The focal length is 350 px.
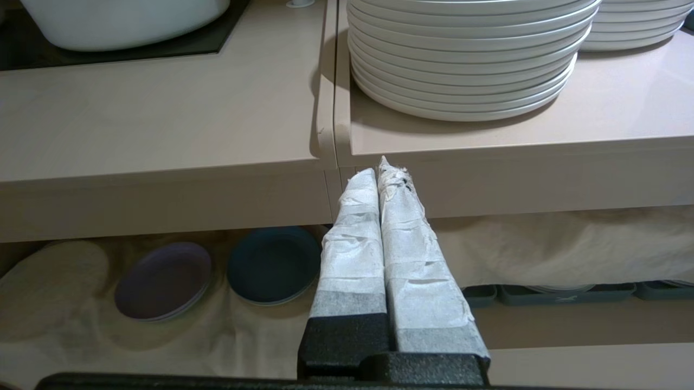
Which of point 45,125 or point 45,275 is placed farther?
point 45,275

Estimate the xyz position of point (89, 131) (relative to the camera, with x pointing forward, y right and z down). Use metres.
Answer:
(0.382, -0.287, -0.071)

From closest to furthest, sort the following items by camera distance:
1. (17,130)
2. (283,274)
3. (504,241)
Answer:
(17,130), (504,241), (283,274)

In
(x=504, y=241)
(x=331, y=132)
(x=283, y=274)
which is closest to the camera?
(x=331, y=132)

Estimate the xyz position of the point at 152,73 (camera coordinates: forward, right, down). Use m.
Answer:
(0.475, -0.270, -0.168)

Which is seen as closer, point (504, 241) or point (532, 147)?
point (532, 147)

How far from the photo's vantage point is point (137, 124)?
0.38m

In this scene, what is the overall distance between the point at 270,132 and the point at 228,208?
0.300ft

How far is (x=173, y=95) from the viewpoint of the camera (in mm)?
426

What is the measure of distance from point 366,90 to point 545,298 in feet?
1.96

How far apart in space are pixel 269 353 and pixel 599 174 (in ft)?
1.98

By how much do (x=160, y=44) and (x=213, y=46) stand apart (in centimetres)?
9.9

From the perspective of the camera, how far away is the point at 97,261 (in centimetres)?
78.4

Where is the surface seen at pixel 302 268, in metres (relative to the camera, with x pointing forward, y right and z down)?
(0.709, -0.095, 0.148)

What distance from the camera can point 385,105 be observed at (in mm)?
359

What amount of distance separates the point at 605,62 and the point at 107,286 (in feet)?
3.09

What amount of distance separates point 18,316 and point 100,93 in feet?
1.90

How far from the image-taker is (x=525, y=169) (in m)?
0.33

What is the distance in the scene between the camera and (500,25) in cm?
27.8

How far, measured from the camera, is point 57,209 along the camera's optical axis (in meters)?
0.36

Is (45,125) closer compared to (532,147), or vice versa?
(532,147)

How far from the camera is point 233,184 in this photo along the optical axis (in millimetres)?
340

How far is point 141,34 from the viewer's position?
1.729 feet
